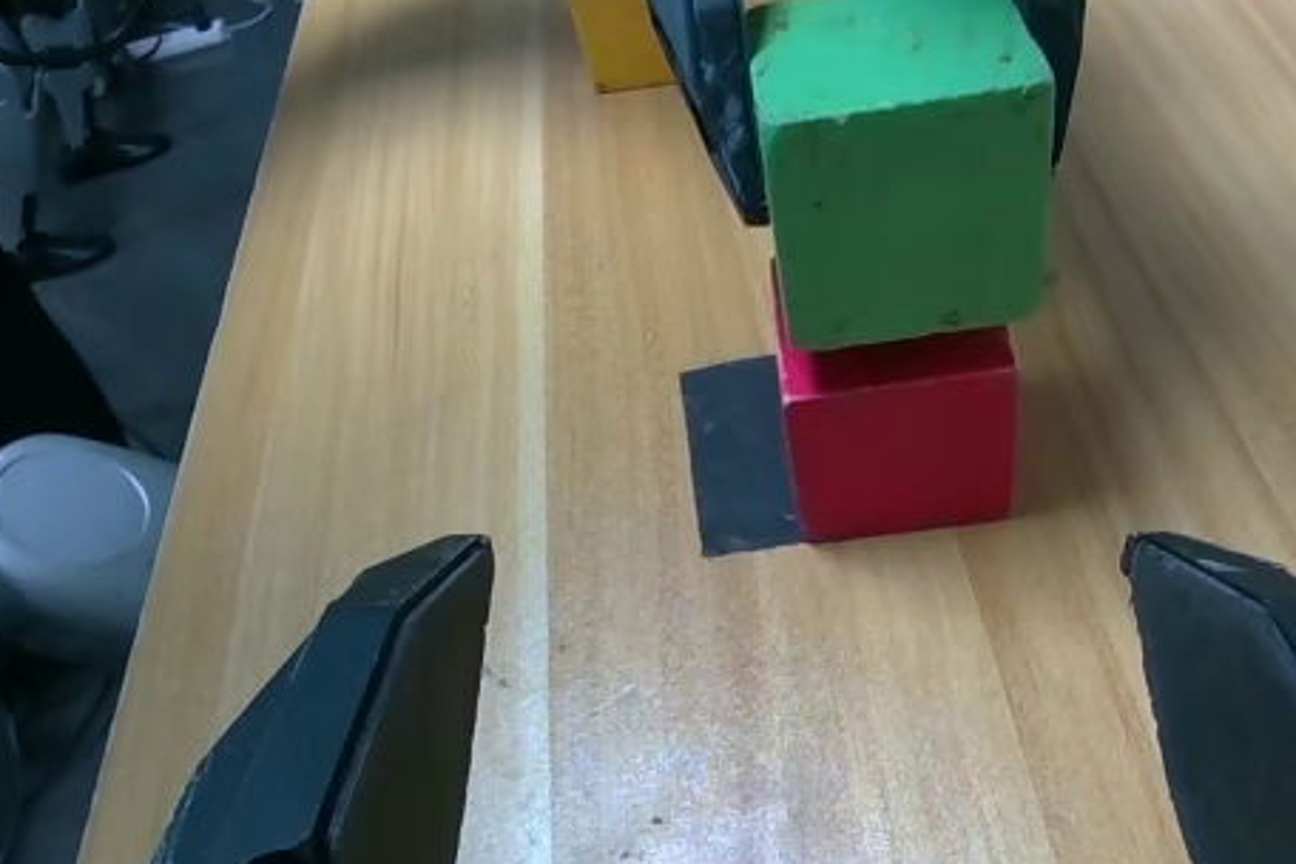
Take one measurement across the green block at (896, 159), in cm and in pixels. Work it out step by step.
Actual size ≈ 4.0 cm
Opposite edges: (768, 178), (1049, 137)
Size in the image = √((1049 − 768)² + (178 − 137)²) = 284 px
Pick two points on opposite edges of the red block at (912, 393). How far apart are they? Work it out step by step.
Actual size ≈ 3.9 cm
Opposite edges: (782, 404), (1015, 386)
Size in the image = √((1015 − 782)² + (404 − 386)²) = 234 px
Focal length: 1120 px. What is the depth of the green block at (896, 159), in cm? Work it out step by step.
Depth = focal length × actual size ÷ size in the image = 1120 × 4.0 ÷ 284 = 15.8 cm
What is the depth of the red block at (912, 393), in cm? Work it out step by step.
Depth = focal length × actual size ÷ size in the image = 1120 × 3.9 ÷ 234 = 18.7 cm
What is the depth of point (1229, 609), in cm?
10.0
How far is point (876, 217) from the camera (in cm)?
16.6
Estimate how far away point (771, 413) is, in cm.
24.3
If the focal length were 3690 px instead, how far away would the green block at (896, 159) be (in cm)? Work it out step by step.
Depth = focal length × actual size ÷ size in the image = 3690 × 4.0 ÷ 284 = 52.0 cm
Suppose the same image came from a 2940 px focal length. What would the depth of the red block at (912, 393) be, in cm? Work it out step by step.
Depth = focal length × actual size ÷ size in the image = 2940 × 3.9 ÷ 234 = 49.0 cm
